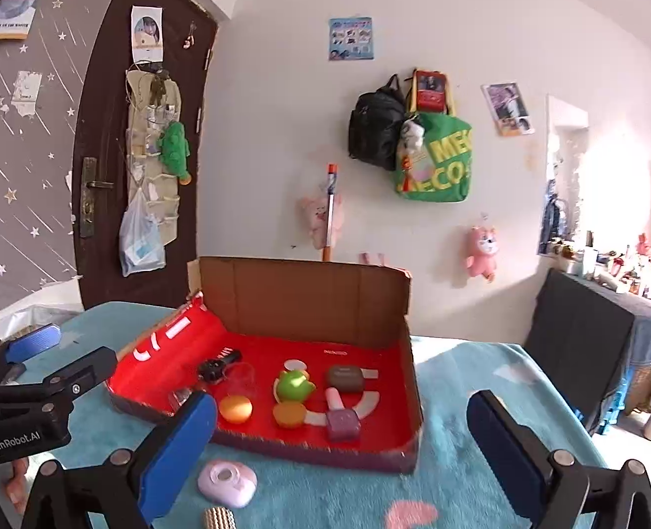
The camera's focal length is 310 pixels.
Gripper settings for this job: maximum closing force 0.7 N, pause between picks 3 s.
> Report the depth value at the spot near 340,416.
Close to 1.0 ft.
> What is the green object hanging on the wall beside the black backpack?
A green tote bag
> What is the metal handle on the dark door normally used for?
Opening and closing the door
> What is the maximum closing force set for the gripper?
0.7 N
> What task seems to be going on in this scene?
Robot-style grippers appear to be sorting or picking up small items in and around an open box.
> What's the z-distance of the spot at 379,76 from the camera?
About 4.0 ft.
